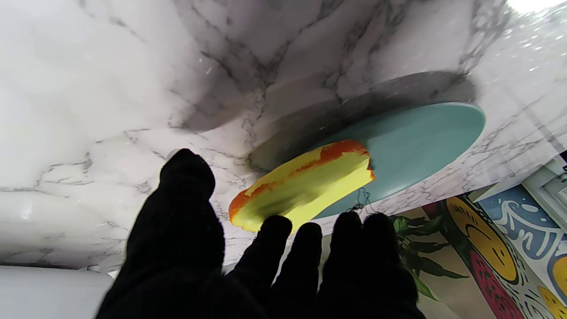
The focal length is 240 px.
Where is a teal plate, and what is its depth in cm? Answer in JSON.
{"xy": [414, 138], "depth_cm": 18.2}
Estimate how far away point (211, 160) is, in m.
0.153
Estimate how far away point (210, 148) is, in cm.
14.2
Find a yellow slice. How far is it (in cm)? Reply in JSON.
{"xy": [313, 180], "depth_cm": 13.8}
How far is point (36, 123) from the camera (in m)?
0.096
